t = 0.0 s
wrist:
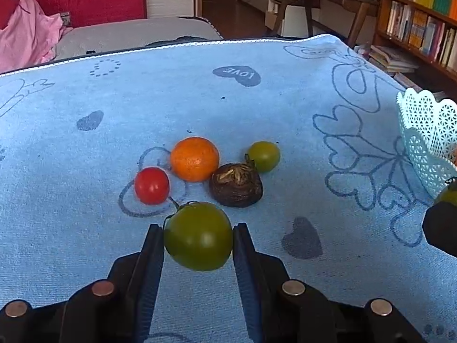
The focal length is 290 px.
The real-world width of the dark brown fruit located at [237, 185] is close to 4.1 centimetres.
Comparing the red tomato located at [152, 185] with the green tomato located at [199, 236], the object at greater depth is the red tomato.
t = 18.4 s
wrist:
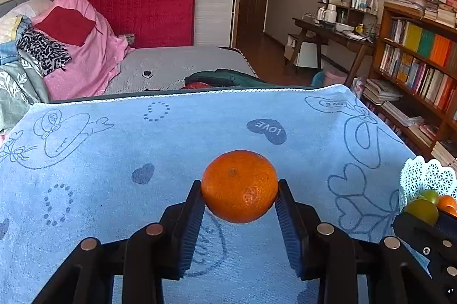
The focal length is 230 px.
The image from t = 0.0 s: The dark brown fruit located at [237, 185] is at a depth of 21.6 centimetres.
